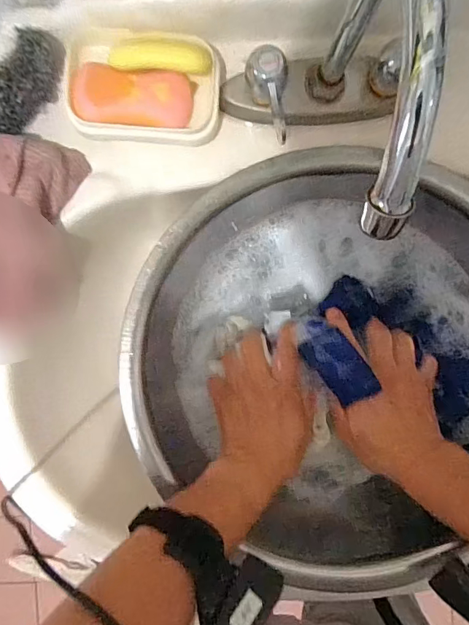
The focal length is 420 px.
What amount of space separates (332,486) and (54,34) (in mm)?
488

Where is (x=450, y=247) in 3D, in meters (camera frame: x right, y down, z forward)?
(0.221, -0.067, 0.433)

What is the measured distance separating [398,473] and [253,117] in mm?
333

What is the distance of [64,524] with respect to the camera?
0.41 meters

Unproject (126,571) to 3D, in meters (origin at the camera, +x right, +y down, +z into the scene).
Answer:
(-0.070, 0.168, 0.274)

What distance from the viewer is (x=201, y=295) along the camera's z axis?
467 millimetres

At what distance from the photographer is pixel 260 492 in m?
0.35

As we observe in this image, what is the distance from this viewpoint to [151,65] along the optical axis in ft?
1.07

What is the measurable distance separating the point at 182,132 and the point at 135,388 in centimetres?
22.4

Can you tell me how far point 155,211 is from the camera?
18.64 inches

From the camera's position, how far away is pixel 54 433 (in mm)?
432

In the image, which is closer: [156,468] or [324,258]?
[156,468]

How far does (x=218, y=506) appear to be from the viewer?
330 mm

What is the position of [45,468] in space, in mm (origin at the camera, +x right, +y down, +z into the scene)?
(-186, 153, 414)

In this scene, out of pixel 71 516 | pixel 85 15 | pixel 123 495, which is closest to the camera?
pixel 85 15

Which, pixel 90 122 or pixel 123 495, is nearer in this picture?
pixel 90 122

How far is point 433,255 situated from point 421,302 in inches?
1.99

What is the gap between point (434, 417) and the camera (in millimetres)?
401

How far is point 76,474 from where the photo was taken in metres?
0.44

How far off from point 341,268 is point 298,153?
5.24 inches

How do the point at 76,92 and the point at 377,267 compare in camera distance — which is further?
the point at 377,267

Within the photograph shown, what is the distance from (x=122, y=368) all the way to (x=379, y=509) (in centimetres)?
29.5

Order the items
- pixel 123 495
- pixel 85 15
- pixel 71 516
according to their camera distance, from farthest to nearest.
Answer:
pixel 123 495 → pixel 71 516 → pixel 85 15
